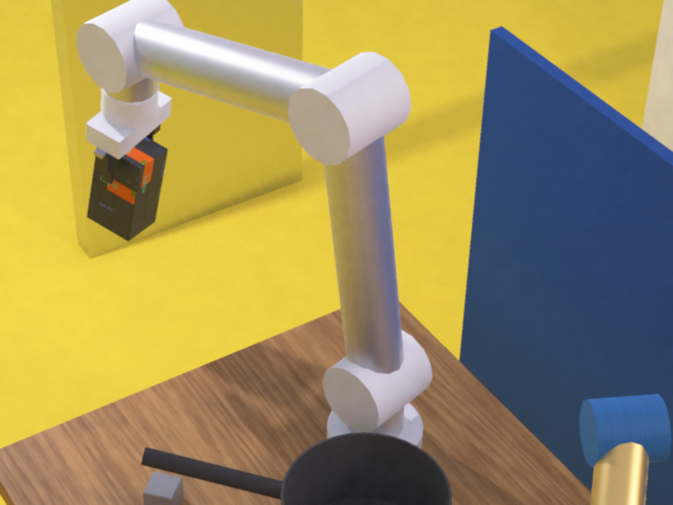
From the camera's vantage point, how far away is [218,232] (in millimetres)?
3704

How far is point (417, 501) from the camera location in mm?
1928

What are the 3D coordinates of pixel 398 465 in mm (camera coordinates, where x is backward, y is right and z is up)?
(-1916, 76, -262)

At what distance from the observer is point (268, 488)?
1.83 metres

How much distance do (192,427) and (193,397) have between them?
5.5 cm

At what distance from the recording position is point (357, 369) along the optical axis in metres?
1.92

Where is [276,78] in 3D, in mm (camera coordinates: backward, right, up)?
(-1784, -69, 199)

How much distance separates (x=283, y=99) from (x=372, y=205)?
0.16m

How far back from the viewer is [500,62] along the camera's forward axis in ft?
6.96

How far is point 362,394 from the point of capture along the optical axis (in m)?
1.92

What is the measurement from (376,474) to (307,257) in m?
1.73

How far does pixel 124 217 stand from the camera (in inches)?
84.98

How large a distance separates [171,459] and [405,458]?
28.8 cm

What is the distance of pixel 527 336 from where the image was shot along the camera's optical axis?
2.30m

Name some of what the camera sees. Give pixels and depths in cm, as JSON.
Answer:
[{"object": "box", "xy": [129, 190], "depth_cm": 212.7}]

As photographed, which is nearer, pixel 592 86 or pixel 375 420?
pixel 375 420

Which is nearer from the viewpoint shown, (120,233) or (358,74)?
(358,74)

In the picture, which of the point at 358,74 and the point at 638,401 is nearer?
the point at 638,401
